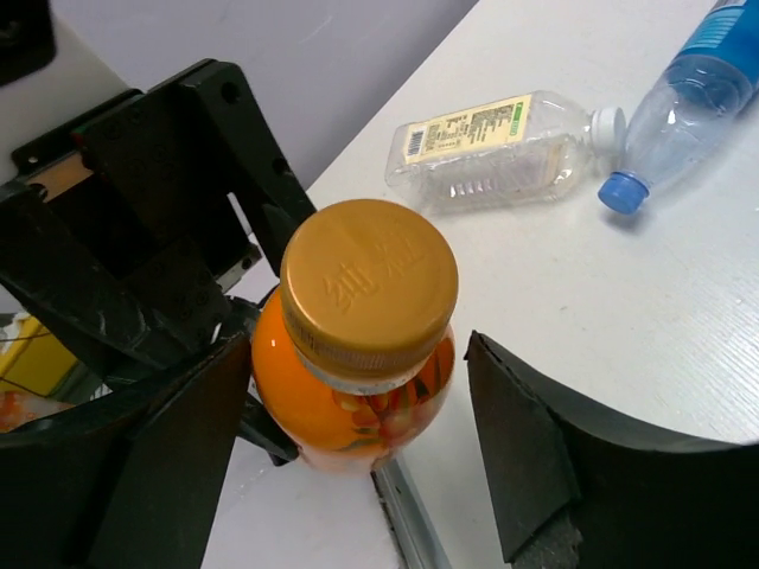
> I'd like to know the width of the white cap at pixel <607, 121>. Report lengths in inches.
Approx. 1.1 inches
> What's the minimum gripper opening that fits around the blue cap at pixel <623, 192>? Report lengths in inches.
Approx. 1.3 inches
> Which has the larger distance to the camera, the blue cap at pixel <623, 192> or the orange-filled bottle at pixel <354, 356>?
The blue cap
